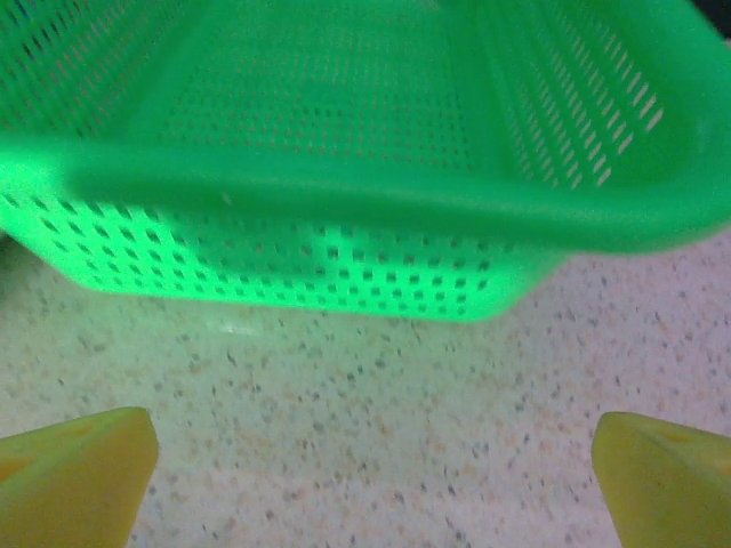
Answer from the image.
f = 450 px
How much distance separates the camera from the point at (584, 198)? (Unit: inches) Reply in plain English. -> In camera coordinates, the point at (584, 198) has a depth of 3.4 in.
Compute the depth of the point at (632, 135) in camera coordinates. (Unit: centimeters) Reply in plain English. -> In camera coordinates, the point at (632, 135) has a depth of 14.5 cm.
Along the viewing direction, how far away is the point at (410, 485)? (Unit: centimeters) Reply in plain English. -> Along the camera's viewing axis, the point at (410, 485) is 14.3 cm out.
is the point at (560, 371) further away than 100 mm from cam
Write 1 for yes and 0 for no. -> 1
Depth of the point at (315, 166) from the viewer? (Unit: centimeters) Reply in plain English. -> The point at (315, 166) sits 8.4 cm from the camera.
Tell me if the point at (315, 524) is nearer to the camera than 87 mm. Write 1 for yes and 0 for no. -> 0
